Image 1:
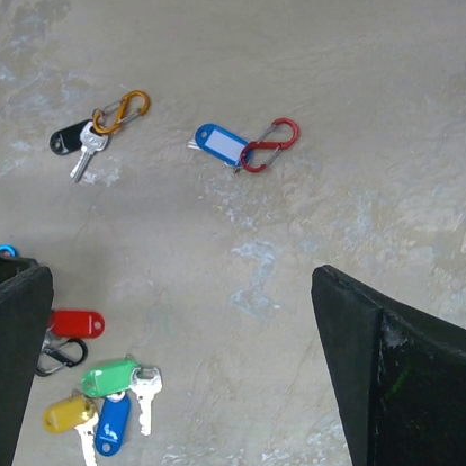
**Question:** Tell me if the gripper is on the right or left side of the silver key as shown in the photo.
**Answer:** Right.

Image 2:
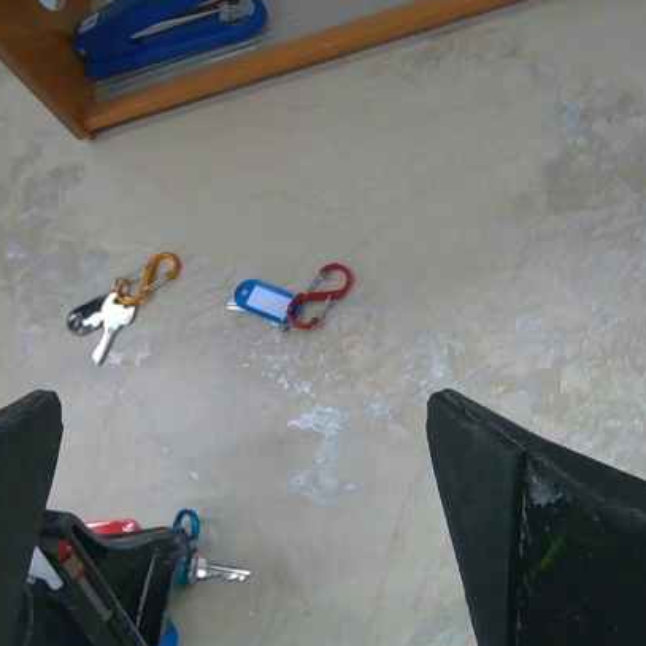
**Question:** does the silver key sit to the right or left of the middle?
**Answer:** Left.

